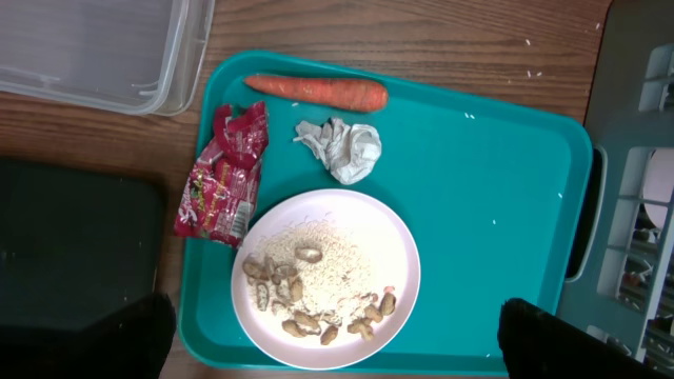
> Can you tell if the spot at 82,233 is closer to the camera than the spot at 608,112?
Yes.
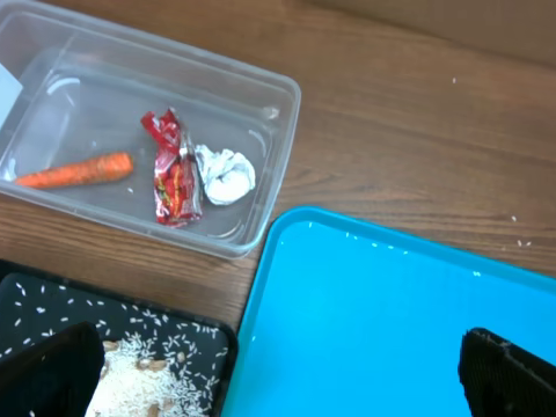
> Can you tell if the spot at 548,386 is closer to the camera than the spot at 169,74?
Yes.
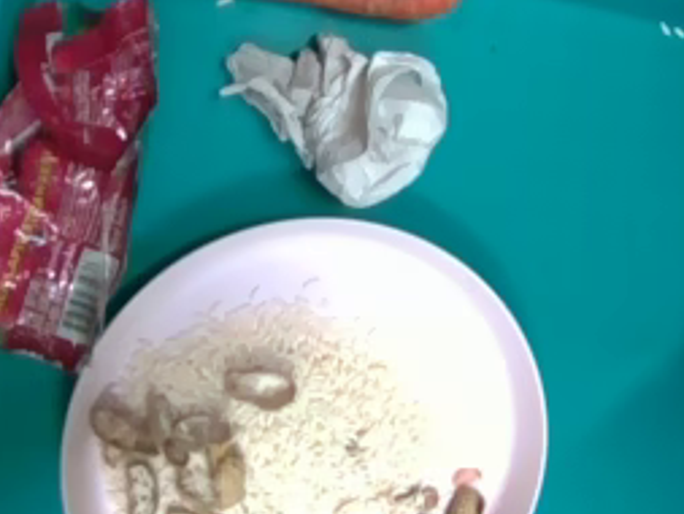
> Can you tell if the spot at 328,412 is closer to the camera than the spot at 123,123?
No.
